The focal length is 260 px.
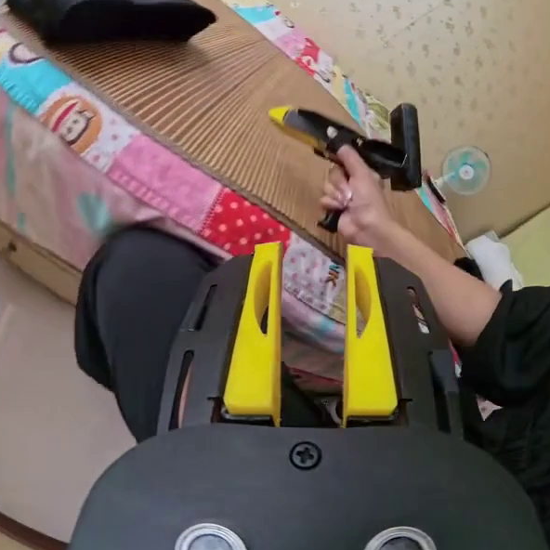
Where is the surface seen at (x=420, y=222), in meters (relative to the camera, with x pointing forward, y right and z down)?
(0.995, 0.620, -0.221)

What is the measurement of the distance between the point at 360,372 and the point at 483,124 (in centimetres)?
238.1

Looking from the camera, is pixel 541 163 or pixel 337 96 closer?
pixel 337 96

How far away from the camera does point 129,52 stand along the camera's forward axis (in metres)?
0.309

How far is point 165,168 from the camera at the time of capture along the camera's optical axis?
297mm

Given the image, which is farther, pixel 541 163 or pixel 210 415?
pixel 541 163

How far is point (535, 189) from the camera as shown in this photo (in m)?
1.626

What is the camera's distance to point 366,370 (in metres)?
0.070

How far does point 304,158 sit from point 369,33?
1.544 m

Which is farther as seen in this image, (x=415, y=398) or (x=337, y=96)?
(x=337, y=96)

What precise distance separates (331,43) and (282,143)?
1.499 meters

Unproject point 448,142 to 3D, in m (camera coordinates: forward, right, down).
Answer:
(1.603, 1.349, -1.045)

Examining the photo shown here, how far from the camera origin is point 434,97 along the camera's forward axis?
4.493 feet

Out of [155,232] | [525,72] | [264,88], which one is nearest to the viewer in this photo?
[155,232]

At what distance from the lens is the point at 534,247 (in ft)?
5.743

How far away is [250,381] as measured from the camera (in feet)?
0.235

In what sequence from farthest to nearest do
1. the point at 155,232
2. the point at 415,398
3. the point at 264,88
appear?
the point at 264,88
the point at 155,232
the point at 415,398

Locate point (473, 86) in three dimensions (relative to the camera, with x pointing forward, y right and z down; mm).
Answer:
(1213, 1392, -1359)

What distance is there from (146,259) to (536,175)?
117.56 inches

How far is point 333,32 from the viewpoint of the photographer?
3.961 ft

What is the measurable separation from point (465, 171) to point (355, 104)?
101.3 centimetres

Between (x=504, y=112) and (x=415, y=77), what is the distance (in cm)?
82.1

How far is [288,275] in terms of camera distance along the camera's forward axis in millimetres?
382
